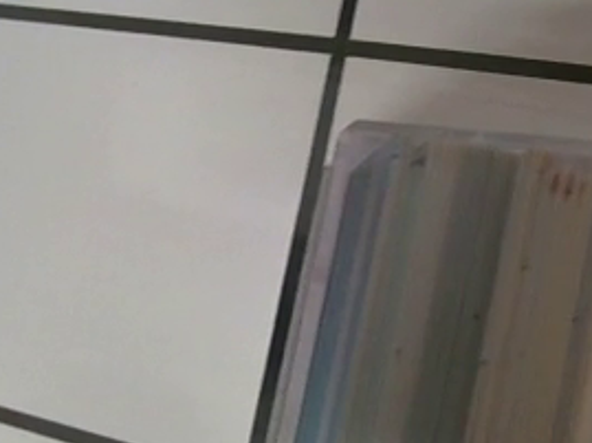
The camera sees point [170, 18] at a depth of 214 mm.
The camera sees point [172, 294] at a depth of 203 mm.
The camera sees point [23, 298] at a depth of 216 mm.
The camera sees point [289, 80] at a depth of 201 mm.
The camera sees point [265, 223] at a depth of 198 mm.
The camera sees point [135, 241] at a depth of 208 mm.
